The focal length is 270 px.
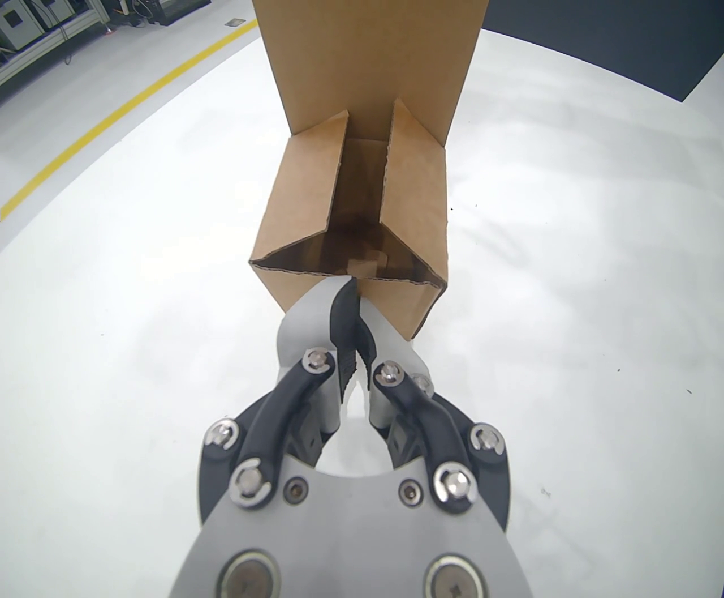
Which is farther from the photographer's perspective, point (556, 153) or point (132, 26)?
point (132, 26)

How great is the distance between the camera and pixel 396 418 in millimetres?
75

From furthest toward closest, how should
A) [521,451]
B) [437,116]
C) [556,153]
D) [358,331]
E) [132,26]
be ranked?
[132,26] > [556,153] > [521,451] > [437,116] > [358,331]

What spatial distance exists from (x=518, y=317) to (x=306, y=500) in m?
0.177

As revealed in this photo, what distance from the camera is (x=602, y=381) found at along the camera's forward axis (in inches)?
6.37

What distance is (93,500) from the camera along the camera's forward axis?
0.468 ft

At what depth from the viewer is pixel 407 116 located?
123 mm

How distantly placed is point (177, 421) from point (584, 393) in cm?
25.1

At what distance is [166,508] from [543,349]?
245mm

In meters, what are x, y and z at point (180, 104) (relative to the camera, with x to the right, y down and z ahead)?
(-0.199, -0.228, 0.294)

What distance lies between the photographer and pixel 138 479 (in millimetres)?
148

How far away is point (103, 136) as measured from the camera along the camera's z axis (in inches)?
51.20

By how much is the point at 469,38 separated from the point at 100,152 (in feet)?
6.109

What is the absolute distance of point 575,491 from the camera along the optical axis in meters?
0.137

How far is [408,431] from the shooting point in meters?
0.071

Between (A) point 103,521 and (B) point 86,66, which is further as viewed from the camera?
(B) point 86,66

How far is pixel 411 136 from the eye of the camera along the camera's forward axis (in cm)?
11.6

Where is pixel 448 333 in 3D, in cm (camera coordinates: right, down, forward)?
(6.3, 2.0, 17.8)

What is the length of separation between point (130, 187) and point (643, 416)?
440 millimetres

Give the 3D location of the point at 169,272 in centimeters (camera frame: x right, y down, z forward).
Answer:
(-14.2, -2.4, 20.5)

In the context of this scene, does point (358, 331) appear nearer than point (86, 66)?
Yes

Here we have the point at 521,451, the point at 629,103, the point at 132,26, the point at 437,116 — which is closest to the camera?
the point at 437,116

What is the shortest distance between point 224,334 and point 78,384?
0.344 feet
